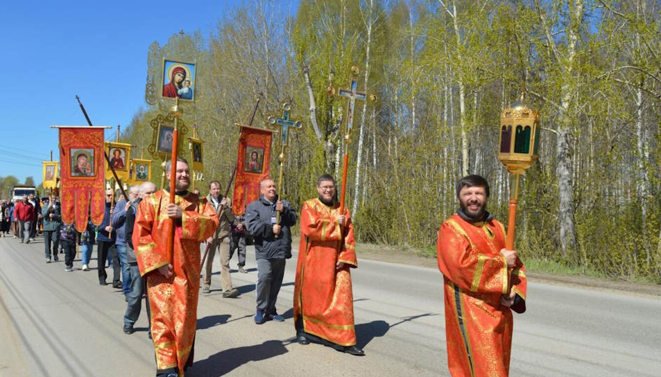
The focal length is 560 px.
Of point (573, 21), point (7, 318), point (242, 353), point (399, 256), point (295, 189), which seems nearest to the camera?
point (242, 353)

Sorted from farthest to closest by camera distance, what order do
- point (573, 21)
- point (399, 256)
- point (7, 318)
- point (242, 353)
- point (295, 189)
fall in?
point (295, 189), point (399, 256), point (573, 21), point (7, 318), point (242, 353)

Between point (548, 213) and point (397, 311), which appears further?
point (548, 213)

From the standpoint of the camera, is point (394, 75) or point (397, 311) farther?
point (394, 75)

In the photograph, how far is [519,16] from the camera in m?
14.9

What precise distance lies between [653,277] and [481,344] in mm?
10926

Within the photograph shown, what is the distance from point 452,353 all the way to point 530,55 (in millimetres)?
13124

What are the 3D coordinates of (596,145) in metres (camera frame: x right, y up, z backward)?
(7.73, 1.24, -16.30)

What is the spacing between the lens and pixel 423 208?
63.8ft

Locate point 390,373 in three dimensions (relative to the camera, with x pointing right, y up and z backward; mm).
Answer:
(565, -1734, -5230)

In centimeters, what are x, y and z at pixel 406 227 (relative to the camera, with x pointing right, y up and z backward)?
(276, -143, -2041)

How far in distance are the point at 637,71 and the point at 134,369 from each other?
12.4 meters

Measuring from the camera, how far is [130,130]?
66578 mm

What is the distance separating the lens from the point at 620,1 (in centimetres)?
1325

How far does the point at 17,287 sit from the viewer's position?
10.5 metres

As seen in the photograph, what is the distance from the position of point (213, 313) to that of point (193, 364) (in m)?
2.75

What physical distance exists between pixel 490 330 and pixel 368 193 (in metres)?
20.4

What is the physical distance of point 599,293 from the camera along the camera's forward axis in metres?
10.7

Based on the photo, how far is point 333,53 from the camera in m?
24.8

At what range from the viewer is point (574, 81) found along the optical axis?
12804 mm

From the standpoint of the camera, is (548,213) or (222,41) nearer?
(548,213)

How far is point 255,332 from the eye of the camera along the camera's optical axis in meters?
6.96

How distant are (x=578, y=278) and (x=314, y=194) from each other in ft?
42.8
